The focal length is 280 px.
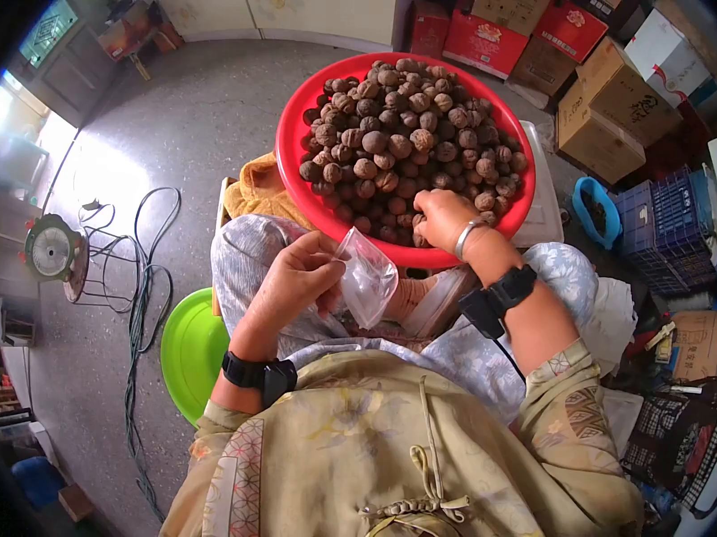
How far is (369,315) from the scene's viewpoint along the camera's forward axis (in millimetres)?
303

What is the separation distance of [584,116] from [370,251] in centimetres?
113.7

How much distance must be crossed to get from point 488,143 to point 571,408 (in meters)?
0.440

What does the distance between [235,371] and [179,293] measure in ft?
2.872

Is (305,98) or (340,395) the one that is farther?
(305,98)

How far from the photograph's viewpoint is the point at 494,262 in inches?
11.61

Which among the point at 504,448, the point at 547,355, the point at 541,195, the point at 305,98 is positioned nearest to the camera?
the point at 504,448

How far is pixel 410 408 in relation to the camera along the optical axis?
25.5cm

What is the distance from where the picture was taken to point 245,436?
7.94 inches

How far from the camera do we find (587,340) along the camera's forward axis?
20.23 inches

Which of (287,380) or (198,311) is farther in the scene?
(198,311)

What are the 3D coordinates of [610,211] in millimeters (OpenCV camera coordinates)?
(1167, -278, 865)

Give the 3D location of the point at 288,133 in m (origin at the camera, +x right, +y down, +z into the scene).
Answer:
(-0.128, -0.240, 0.441)

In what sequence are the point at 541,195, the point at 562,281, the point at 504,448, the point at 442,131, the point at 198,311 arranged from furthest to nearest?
the point at 198,311 > the point at 541,195 > the point at 442,131 > the point at 562,281 > the point at 504,448

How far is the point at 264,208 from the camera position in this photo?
54.6 centimetres

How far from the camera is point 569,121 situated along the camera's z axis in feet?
2.760

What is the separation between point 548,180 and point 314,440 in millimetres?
773

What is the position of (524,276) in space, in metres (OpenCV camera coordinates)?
(0.191, 0.008, 0.279)

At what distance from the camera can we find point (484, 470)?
169mm

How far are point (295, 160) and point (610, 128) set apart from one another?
1184 mm

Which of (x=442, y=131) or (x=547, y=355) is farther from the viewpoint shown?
(x=442, y=131)

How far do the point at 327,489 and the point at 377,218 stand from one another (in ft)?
1.341

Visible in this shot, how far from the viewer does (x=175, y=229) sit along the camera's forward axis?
98.9 centimetres
